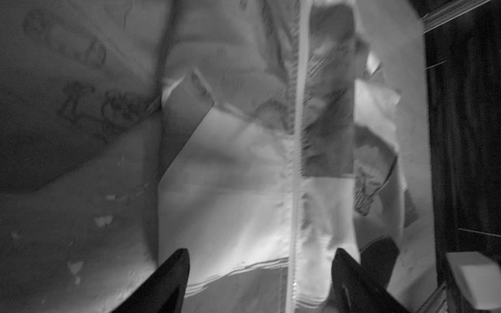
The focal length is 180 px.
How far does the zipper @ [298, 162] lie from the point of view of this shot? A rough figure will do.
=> 19 cm
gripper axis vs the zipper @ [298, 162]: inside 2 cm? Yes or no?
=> No
